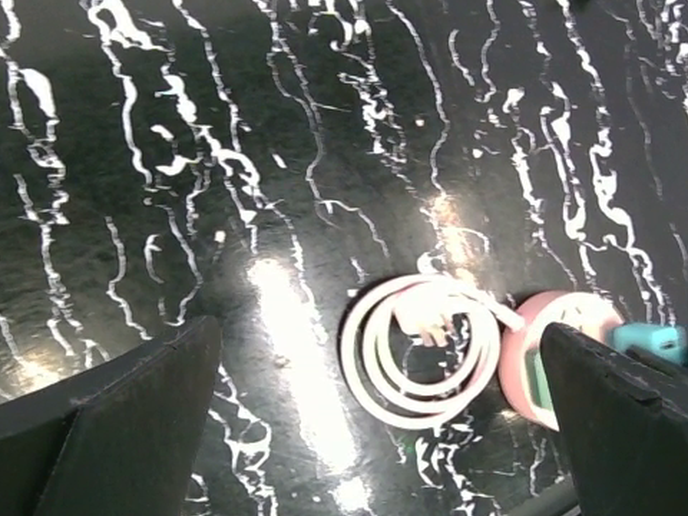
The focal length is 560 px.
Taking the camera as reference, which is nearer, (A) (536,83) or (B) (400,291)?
(B) (400,291)

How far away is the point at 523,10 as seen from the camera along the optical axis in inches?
16.19

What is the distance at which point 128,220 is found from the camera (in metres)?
0.325

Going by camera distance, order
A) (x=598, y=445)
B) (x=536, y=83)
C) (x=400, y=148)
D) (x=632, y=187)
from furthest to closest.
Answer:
(x=632, y=187) → (x=536, y=83) → (x=400, y=148) → (x=598, y=445)

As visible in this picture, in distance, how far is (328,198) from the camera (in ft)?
1.185

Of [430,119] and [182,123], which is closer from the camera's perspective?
[182,123]

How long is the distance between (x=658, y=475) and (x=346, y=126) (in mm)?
310

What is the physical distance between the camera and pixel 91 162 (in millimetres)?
320

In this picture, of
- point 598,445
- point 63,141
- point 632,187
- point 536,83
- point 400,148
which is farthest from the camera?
point 632,187

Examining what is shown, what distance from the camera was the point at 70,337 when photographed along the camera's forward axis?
1.032 feet

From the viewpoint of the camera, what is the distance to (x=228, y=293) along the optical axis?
1.118 ft

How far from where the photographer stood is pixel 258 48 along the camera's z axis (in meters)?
0.350

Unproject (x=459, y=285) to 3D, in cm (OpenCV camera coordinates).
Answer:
(7.7, 1.9, 36.9)

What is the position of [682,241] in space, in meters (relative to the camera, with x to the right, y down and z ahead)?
(0.292, -0.014, 0.457)

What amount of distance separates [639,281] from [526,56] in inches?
8.03

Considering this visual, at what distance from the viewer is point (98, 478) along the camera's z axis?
0.292 ft

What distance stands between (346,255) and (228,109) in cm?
11.5

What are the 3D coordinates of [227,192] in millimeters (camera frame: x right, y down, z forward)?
(-69, -39, 342)

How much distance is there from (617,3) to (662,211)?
0.176 meters

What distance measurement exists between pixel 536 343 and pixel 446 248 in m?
0.089

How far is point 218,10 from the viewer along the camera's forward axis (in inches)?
13.49

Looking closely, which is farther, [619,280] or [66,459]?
[619,280]

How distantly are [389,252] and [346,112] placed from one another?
96mm
